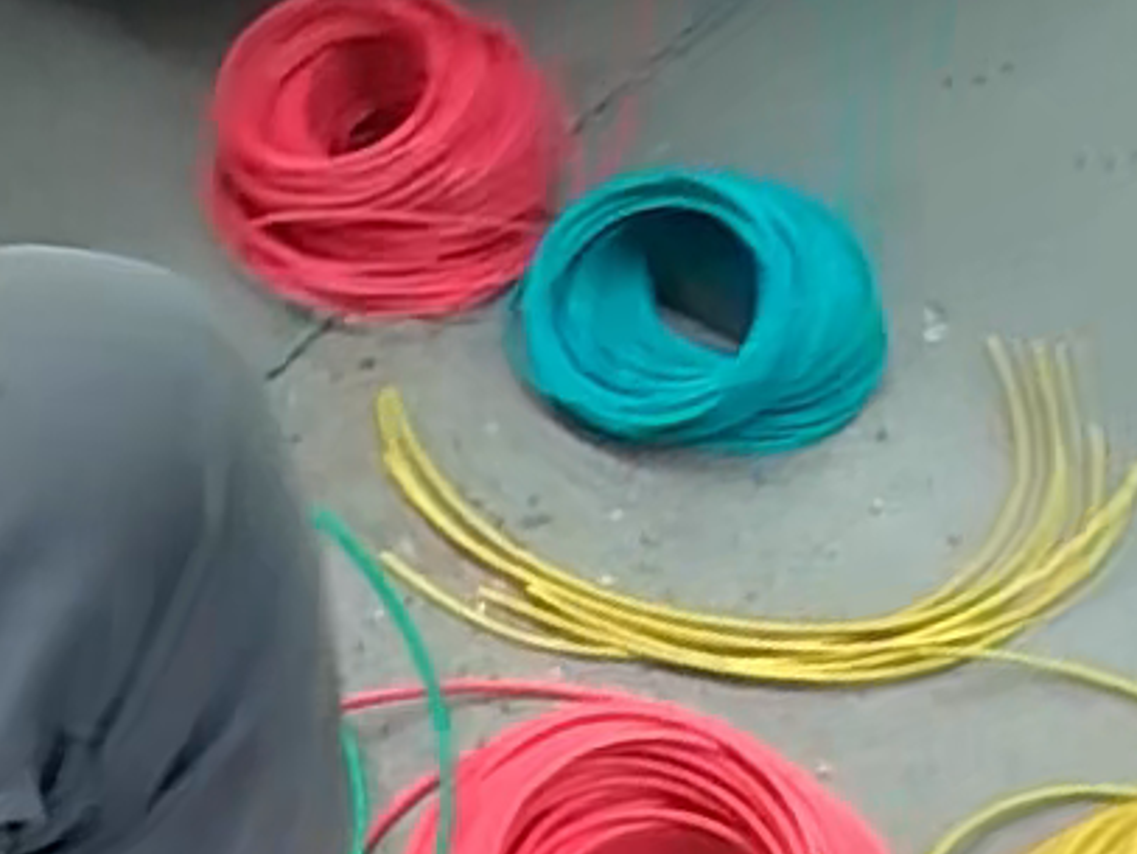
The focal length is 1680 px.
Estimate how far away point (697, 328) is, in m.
1.01
